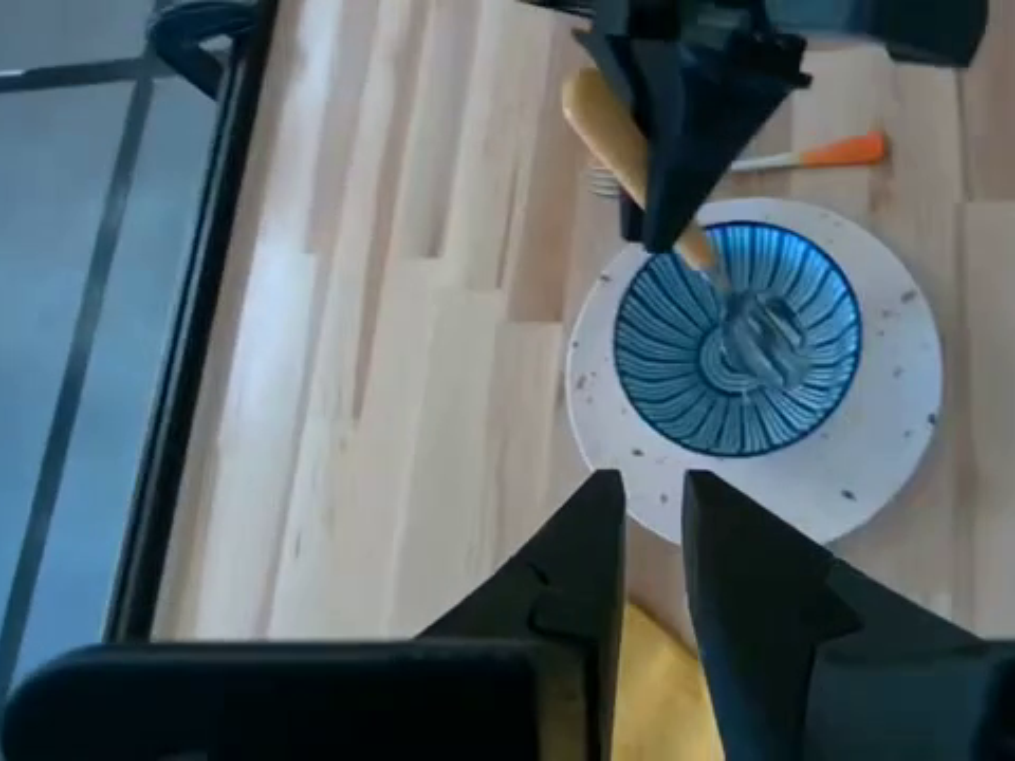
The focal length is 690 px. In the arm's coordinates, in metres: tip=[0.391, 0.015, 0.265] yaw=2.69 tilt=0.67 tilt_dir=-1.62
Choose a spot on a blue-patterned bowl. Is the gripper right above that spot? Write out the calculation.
Blue-patterned bowl: pixel (703, 400)
Spot straight below the gripper: (776, 549)
Error right in the image ≈ -0.033 m
Error up in the image ≈ 0.080 m
Image right, in the arm's axes = (cos(yaw), sin(yaw)) = (cos(2.69), sin(2.69)) = (-0.900, 0.436)
Image up, in the arm's axes = (-sin(yaw), cos(yaw)) = (-0.436, -0.900)
Move = error right × image right + error up × image up = -0.033 × (-0.900, 0.436) + 0.080 × (-0.436, -0.900) = (-0.005, -0.086) m
New position = tip + move = (0.391, 0.015) + (-0.005, -0.086) = (0.386, -0.071) m
Distance to move = √((-0.005)² + (-0.086)²) = 0.086 m
Lined up (within 0.02 m)? 0.086 ≥ 0.02, so no
